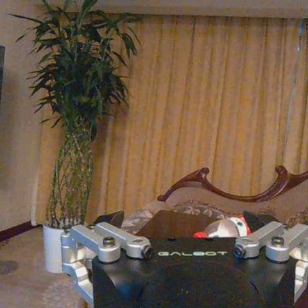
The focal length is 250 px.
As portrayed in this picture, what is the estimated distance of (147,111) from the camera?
8.407 feet

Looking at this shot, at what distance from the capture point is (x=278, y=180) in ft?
5.97

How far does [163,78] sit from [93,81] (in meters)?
0.84

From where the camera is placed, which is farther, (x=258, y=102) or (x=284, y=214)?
(x=258, y=102)

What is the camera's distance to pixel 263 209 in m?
1.72

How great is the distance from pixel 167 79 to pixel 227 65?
59.4cm

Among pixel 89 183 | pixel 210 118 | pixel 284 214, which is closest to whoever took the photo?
pixel 284 214

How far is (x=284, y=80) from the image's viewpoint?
89.28 inches

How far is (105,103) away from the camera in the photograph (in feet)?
7.12

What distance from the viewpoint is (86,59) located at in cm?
187.8

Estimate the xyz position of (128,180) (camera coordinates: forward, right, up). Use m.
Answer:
(2.610, -0.256, -0.266)

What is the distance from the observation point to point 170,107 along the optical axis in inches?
98.84

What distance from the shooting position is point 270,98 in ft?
7.49

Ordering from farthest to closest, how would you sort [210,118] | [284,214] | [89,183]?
[210,118]
[89,183]
[284,214]

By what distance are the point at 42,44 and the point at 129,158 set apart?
4.051ft

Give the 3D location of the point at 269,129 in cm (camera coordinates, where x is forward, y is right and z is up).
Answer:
(227.4, 107.7, 23.1)

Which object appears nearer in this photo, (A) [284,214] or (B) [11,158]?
(A) [284,214]

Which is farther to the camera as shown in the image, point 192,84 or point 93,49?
point 192,84

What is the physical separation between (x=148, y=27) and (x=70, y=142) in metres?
1.45

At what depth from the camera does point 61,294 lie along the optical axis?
1.66 meters

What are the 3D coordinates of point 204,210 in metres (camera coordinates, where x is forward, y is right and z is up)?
(1.658, 0.341, -0.374)

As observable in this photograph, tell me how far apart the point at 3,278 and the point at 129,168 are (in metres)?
1.34

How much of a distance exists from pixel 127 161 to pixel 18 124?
1.10 m
